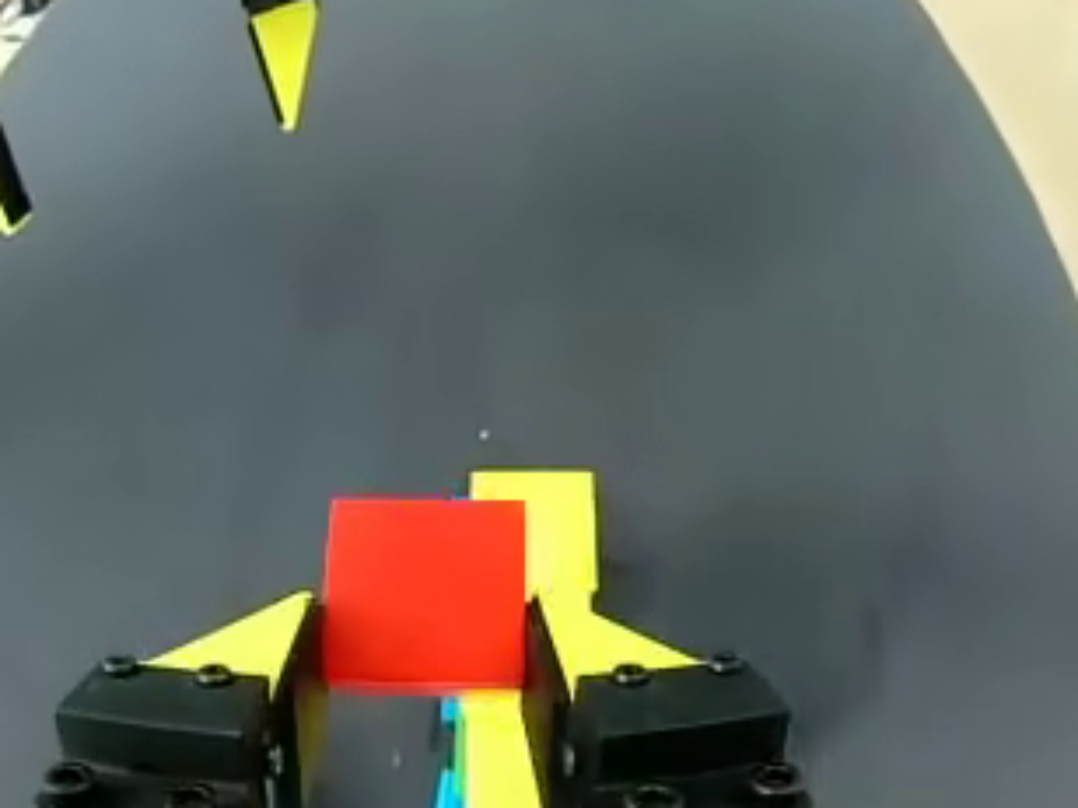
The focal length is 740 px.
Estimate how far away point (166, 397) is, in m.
0.30
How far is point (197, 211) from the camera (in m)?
0.35
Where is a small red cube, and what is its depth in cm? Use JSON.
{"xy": [425, 589], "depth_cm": 10.3}
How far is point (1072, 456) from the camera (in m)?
0.26
